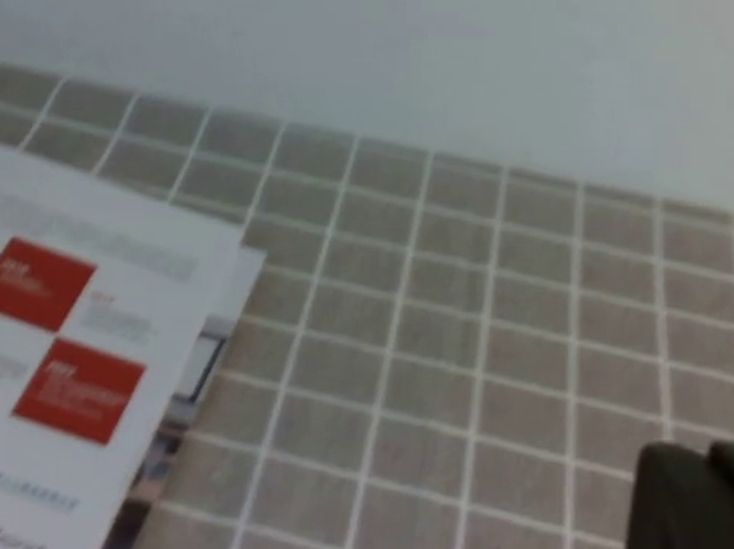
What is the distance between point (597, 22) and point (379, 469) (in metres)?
0.267

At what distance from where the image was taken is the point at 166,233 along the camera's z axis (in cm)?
48.9

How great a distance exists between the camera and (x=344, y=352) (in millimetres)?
471

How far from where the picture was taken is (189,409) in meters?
0.434

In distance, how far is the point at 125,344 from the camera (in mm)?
444

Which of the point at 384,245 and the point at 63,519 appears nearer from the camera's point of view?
the point at 63,519

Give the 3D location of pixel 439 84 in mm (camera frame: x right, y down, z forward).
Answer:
(43, -113, 549)

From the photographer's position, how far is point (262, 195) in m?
0.530

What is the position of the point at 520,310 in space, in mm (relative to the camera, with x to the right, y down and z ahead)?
(83, 20, 507)

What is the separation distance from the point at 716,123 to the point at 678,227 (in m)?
0.064

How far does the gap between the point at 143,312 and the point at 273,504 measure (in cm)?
11.6

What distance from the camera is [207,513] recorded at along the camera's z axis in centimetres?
40.8

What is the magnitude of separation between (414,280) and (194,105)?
18.2 cm

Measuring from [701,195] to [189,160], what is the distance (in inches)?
12.41

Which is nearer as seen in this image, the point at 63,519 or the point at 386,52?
the point at 63,519

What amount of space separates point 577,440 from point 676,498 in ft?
1.217

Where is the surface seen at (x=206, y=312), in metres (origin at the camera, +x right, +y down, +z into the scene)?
(-0.082, 0.019, 0.466)

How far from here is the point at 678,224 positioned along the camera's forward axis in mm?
568

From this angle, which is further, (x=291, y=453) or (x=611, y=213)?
(x=611, y=213)

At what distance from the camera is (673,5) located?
1.614 ft

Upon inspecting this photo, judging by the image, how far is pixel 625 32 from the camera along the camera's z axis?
0.508m
